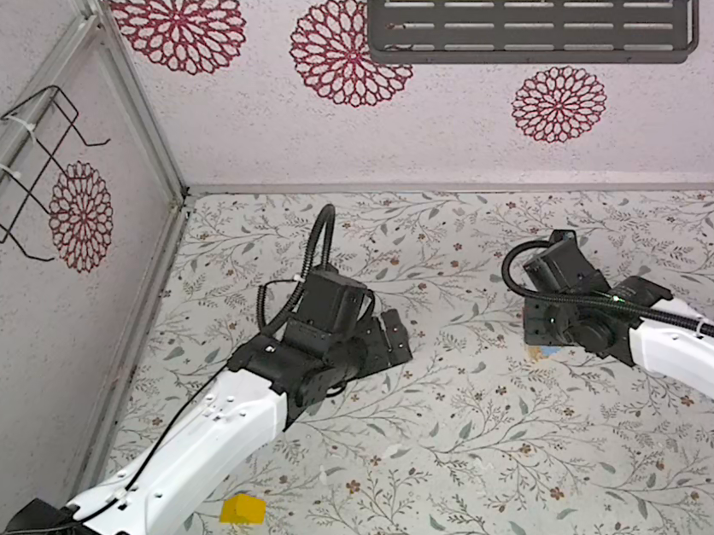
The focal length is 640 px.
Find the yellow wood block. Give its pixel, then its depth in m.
(242, 508), 0.846 m
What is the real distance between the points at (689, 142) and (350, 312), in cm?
82.9
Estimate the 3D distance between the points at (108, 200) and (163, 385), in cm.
32.3
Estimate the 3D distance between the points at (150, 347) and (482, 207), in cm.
62.3
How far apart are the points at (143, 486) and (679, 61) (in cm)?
88.4
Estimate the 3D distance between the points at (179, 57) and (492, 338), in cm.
69.6
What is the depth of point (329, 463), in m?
0.897
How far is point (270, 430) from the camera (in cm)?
56.5
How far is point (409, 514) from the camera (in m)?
0.853
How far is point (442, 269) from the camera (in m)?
1.119
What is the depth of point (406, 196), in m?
1.240
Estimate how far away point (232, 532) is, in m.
0.835
